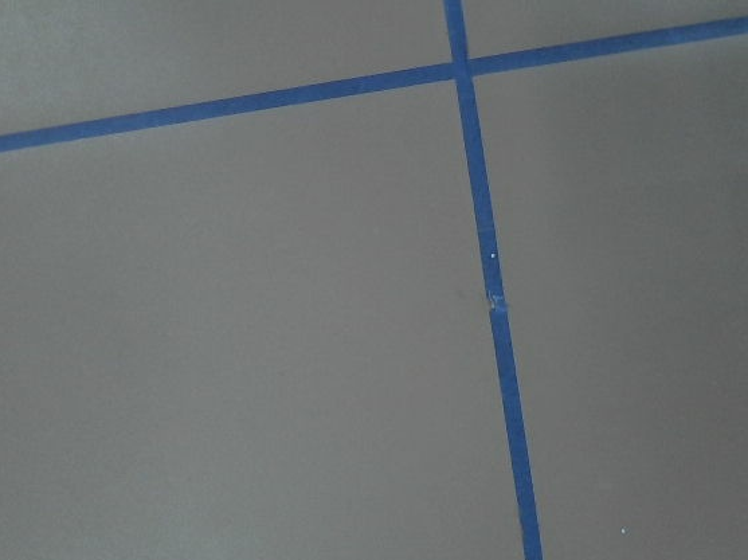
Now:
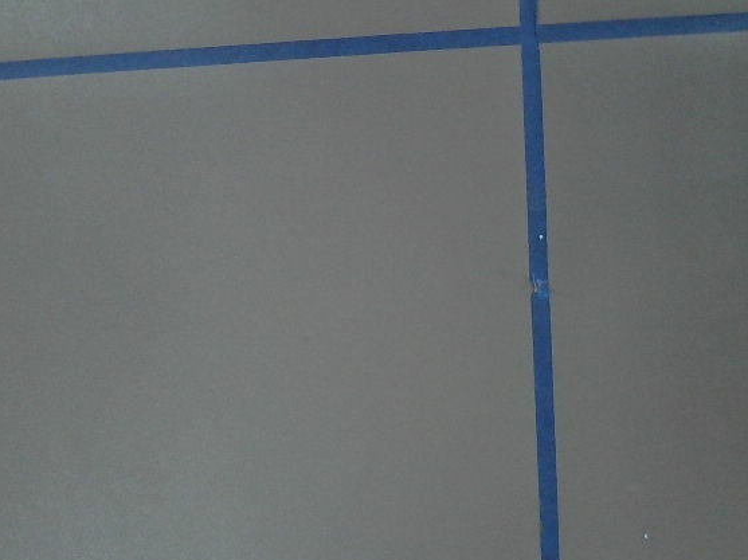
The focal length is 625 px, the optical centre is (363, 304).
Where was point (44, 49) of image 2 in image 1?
[12, 124]
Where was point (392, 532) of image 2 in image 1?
[381, 550]
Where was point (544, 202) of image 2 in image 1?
[492, 222]
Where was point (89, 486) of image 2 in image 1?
[87, 534]
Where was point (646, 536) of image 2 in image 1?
[623, 530]
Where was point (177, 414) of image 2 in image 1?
[166, 456]
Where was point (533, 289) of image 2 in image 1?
[491, 305]
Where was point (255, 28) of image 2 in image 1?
[207, 87]
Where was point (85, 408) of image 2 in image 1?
[77, 460]
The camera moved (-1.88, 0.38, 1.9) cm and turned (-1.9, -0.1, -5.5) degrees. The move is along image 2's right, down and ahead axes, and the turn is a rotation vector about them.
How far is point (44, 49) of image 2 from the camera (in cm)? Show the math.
In image 1: (12, 124)
Lens distortion: small
Corrected for the turn = (12, 124) rotated by (1.9, 0.1, 5.5) degrees = (30, 68)
Disparity in y = 68 - 49 = 19 px
Pixels from centre = 68 - 304 = -236 px
Depth = (focal length × move down - pixels from centre × move ahead) / disparity = (625 × 0.38 - (-236) × 1.9) / 19 = (237.5 - (-448.4)) / 19 = 685.9 / 19 = 36.1 cm
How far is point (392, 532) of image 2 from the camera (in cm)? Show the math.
In image 1: (381, 550)
Lens distortion: small
Corrected for the turn = (381, 550) rotated by (1.9, 0.1, 5.5) degrees = (359, 527)
Disparity in x = 359 - 392 = -33 px
Pixels from centre = 359 - 363 = -4 px
Depth = (focal length × move right - pixels from centre × move ahead) / disparity = (625 × (-1.88) - (-4) × 1.9) / (-33) = (-1175 - (-7.6)) / (-33) = -1167.4 / (-33) = 35.4 cm
